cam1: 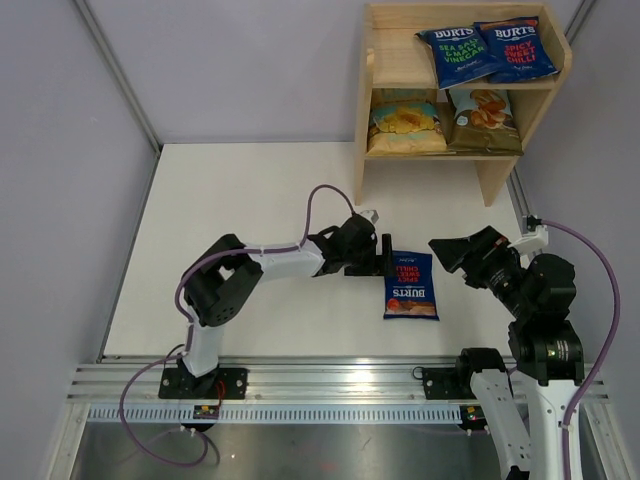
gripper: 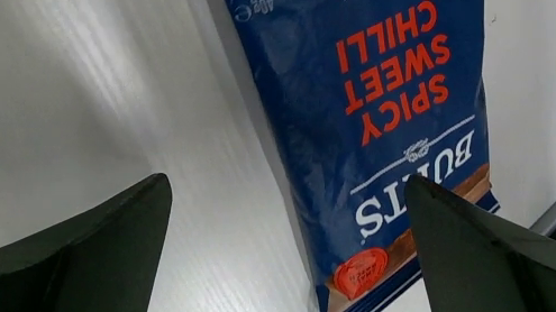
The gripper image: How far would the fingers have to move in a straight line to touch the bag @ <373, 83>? 6.0 cm
